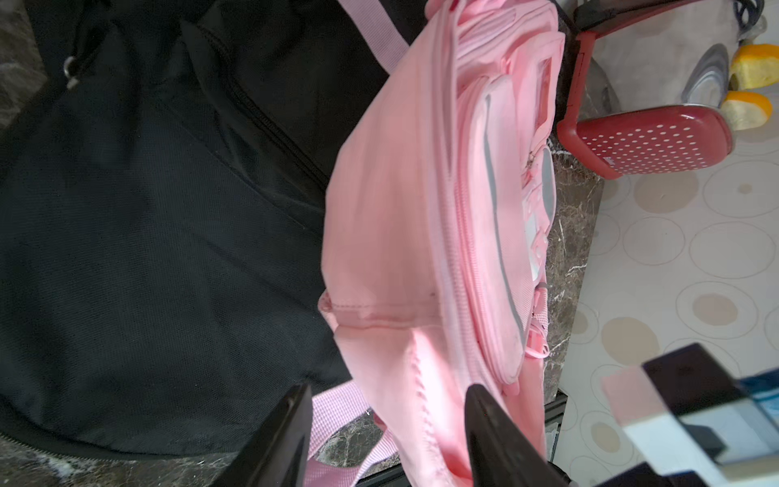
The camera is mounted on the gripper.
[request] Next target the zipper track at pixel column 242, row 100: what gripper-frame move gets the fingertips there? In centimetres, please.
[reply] 9.8 to the left; 8.5 up; 14.3 forward
